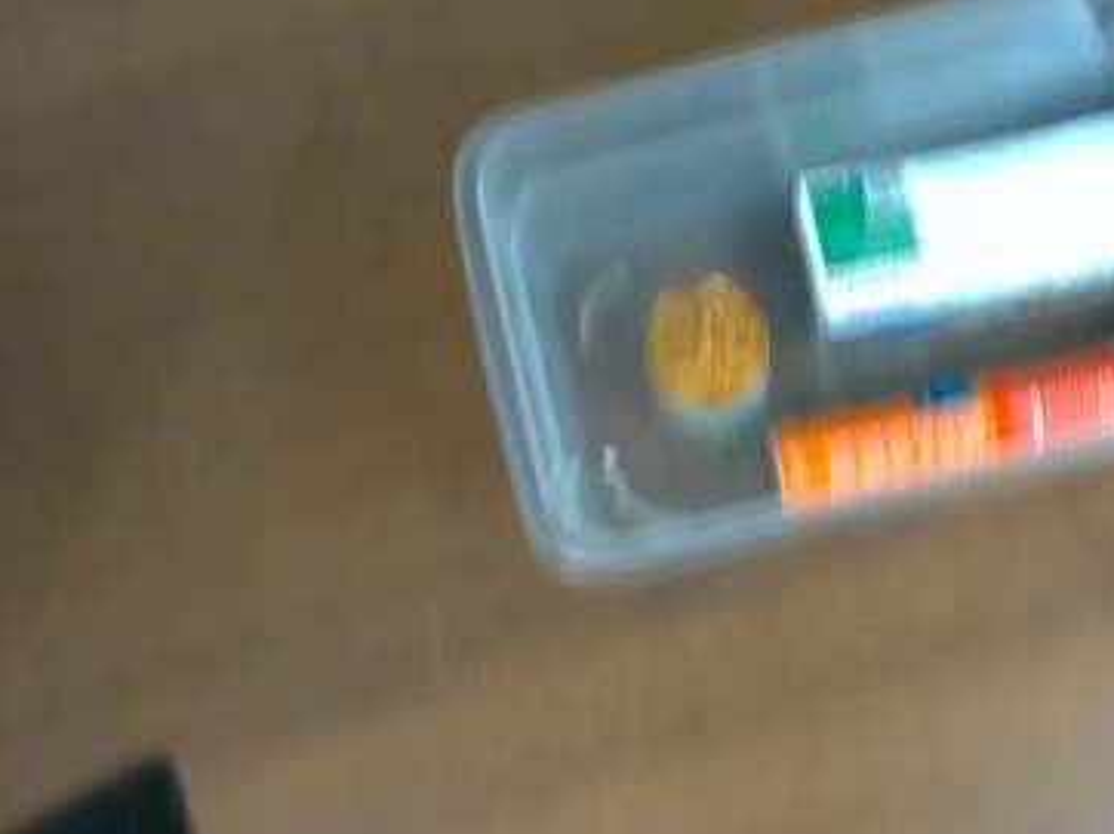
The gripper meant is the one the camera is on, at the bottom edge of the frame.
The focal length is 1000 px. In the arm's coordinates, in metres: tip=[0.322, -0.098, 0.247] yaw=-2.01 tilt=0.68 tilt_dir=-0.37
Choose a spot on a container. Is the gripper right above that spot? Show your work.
Container: pixel (626, 180)
Going straight down, the gripper lands at: (727, 717)
Error right in the picture: about -0.032 m
Error up in the picture: about 0.172 m
Picture right, in the arm's axes = (cos(yaw), sin(yaw)) = (cos(-2.01), sin(-2.01)) = (-0.425, -0.905)
Picture up, in the arm's axes = (-sin(yaw), cos(yaw)) = (0.905, -0.425)
Move = error right * picture right + error up * picture up = -0.032 * (-0.425, -0.905) + 0.172 * (0.905, -0.425) = (0.169, -0.044) m
Target = tip + move = (0.322, -0.098) + (0.169, -0.044) = (0.491, -0.142) m
Length of the move = sqrt(0.169^2 + (-0.044)^2) = 0.175 m
Lined up (within 0.02 m)? 0.175 >= 0.02, so no
